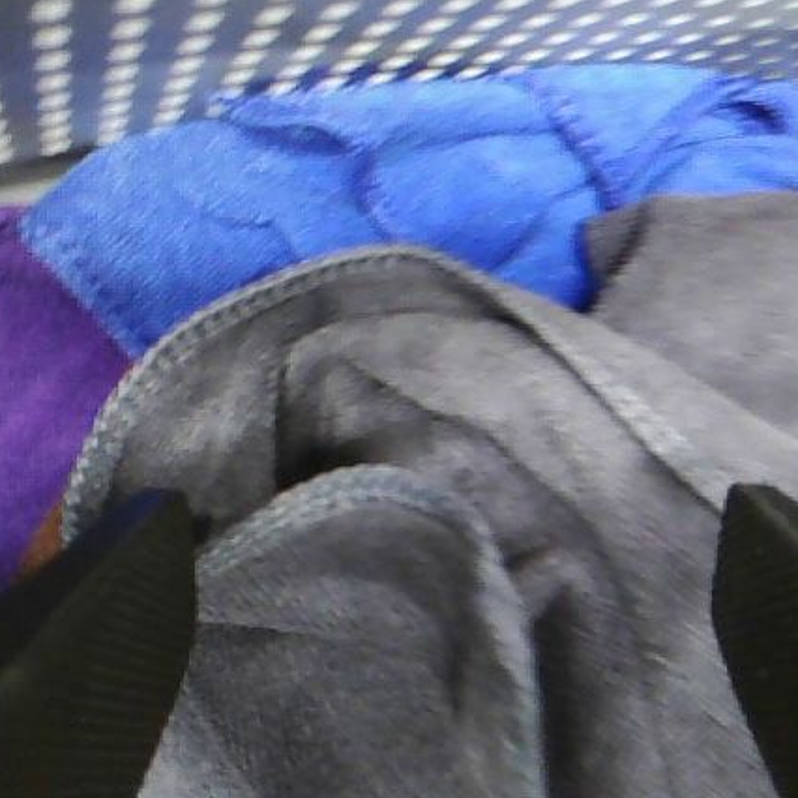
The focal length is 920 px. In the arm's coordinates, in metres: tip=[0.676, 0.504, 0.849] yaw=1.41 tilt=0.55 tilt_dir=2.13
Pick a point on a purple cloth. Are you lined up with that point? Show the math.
Purple cloth: pixel (12, 371)
Where the gripper would land: (454, 554)
Gap right in the picture ≈ -0.052 m
Gap up in the picture ≈ 0.018 m
Picture right, in the arm's axes = (cos(yaw), sin(yaw)) = (cos(1.41), sin(1.41)) = (0.160, 0.987)
Picture up, in the arm's axes = (-sin(yaw), cos(yaw)) = (-0.987, 0.160)
Move = gap right * picture right + gap up * picture up = -0.052 * (0.160, 0.987) + 0.018 * (-0.987, 0.160) = (-0.026, -0.048) m
Goal = tip + move = (0.676, 0.504) + (-0.026, -0.048) = (0.650, 0.456) m
Distance to move = sqrt((-0.026)^2 + (-0.048)^2) = 0.055 m
Lined up (within 0.02 m)? 0.055 >= 0.02, so no
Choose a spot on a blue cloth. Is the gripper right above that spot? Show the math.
Blue cloth: pixel (489, 169)
Where the gripper would land: (454, 554)
Gap right in the picture ≈ 0.038 m
Gap up in the picture ≈ 0.060 m
Picture right, in the arm's axes = (cos(yaw), sin(yaw)) = (cos(1.41), sin(1.41)) = (0.160, 0.987)
Picture up, in the arm's axes = (-sin(yaw), cos(yaw)) = (-0.987, 0.160)
Move = gap right * picture right + gap up * picture up = 0.038 * (0.160, 0.987) + 0.060 * (-0.987, 0.160) = (-0.053, 0.047) m
Goal = tip + move = (0.676, 0.504) + (-0.053, 0.047) = (0.623, 0.551) m
Distance to move = sqrt((-0.053)^2 + 0.047^2) = 0.071 m
Lined up (within 0.02 m)? 0.071 >= 0.02, so no
